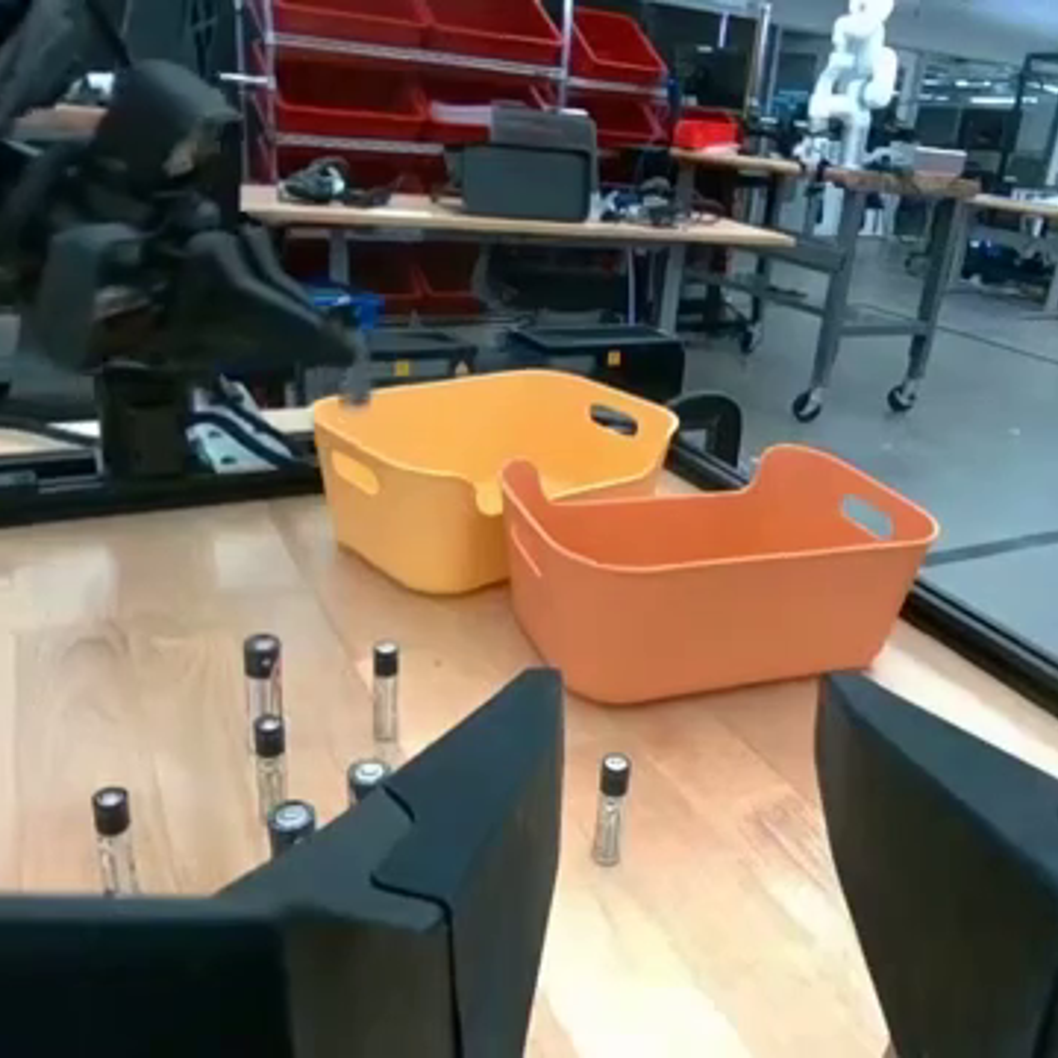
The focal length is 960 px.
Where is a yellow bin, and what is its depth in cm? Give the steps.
Position in the image: (415, 424)
Opposite edges: (331, 504), (662, 454)
Size in pixels = sqrt((662 - 331)**2 + (504 - 454)**2) = 335 px
Actual size ~ 20.2 cm
Distance from the camera = focal length * actual size / size in pixels = 960 * 20.2 / 335 = 57.9 cm
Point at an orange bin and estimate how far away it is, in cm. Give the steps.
Position in the image: (697, 592)
Opposite edges: (513, 587), (921, 560)
Size in pixels = sqrt((921 - 513)**2 + (587 - 560)**2) = 409 px
Actual size ~ 19.6 cm
Distance from the camera = focal length * actual size / size in pixels = 960 * 19.6 / 409 = 46.0 cm
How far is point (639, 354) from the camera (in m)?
2.621
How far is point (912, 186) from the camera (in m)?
3.466
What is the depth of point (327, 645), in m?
0.466
